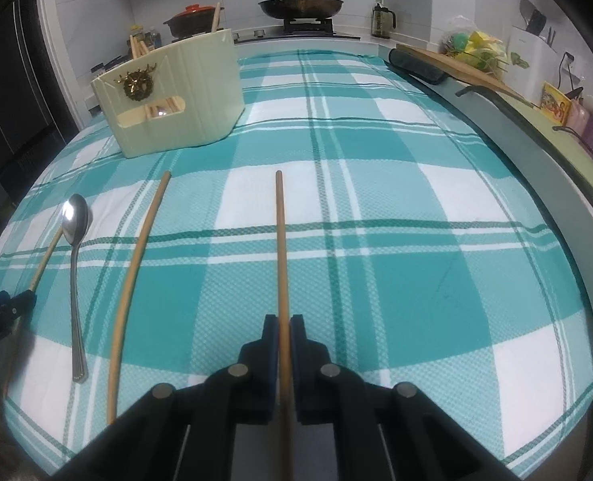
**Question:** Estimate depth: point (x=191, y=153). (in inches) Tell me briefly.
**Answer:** The depth of point (x=191, y=153) is 9.5 in.

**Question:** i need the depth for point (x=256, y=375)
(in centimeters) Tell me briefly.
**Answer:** The z-distance from the camera to point (x=256, y=375) is 7.2 cm.

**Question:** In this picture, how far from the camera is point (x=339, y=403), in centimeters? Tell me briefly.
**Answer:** Point (x=339, y=403) sits 5.8 cm from the camera.

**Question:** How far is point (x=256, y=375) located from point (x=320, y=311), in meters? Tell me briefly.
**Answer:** From point (x=256, y=375) to point (x=320, y=311) it is 0.063 m.

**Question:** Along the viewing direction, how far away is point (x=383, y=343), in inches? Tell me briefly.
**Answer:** Point (x=383, y=343) sits 4.5 in from the camera.

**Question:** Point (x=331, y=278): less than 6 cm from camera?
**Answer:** no

